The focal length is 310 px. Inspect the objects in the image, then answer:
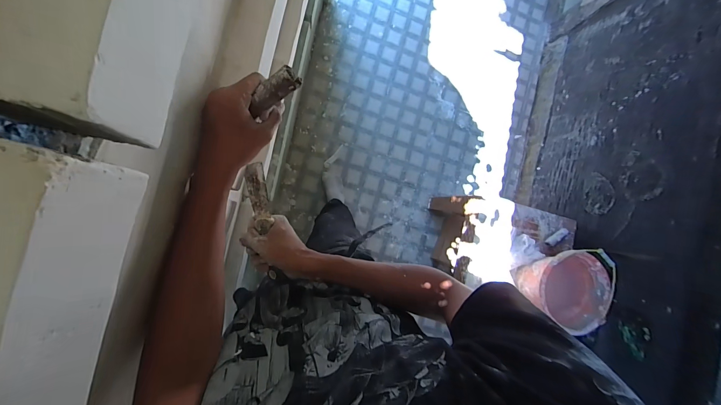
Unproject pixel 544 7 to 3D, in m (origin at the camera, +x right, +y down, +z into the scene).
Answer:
(1.000, -1.061, 1.659)

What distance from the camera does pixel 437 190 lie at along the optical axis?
5.340ft

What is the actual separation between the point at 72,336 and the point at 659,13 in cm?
176.4

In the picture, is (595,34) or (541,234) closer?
(541,234)

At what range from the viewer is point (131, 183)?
7.16 inches

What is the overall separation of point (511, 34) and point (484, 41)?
0.454 feet

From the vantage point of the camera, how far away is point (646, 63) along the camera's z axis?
1.14m

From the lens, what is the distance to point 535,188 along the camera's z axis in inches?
61.13

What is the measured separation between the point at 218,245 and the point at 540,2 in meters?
2.14

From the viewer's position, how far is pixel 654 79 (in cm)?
109.1

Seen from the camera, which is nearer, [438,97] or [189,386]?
[189,386]

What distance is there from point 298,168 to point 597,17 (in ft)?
5.09

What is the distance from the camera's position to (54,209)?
0.13 m

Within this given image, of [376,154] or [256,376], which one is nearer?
[256,376]

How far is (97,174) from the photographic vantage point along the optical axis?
152mm

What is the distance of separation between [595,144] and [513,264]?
64.1 centimetres

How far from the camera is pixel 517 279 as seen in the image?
114.7 centimetres

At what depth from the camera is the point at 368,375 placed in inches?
10.85

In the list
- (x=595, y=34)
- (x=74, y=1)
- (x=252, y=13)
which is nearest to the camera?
(x=74, y=1)

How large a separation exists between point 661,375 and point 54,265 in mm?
1296

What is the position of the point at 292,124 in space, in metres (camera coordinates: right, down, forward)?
(-0.331, -0.383, 1.492)

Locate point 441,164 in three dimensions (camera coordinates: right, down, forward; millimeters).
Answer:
(430, -203, 1628)

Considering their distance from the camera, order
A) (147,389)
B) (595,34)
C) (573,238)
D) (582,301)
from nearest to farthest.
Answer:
1. (147,389)
2. (582,301)
3. (573,238)
4. (595,34)
